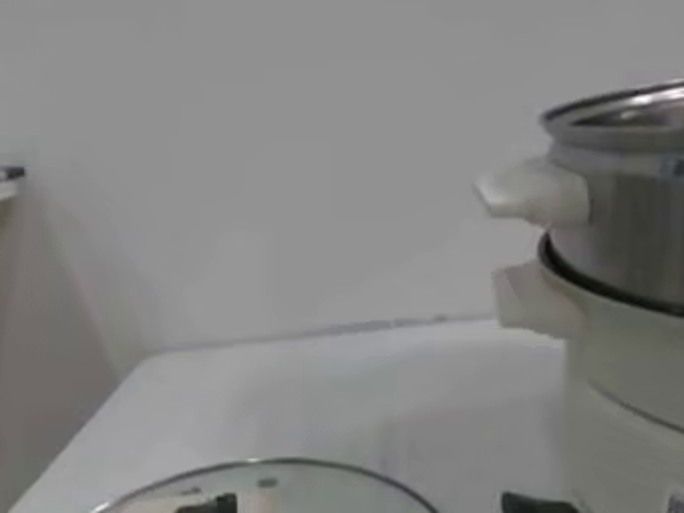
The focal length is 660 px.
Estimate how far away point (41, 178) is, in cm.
68.6
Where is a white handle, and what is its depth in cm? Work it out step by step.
Pixel: (538, 194)
Edge pixels: (477, 192), (586, 192)
Size in the image = 586 - 477 = 109 px
Real size ~ 5.2 cm
Distance = focal length * real size / size in the image = 660 * 5.2 / 109 = 31.5 cm
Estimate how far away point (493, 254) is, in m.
0.672
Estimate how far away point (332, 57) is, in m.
0.617
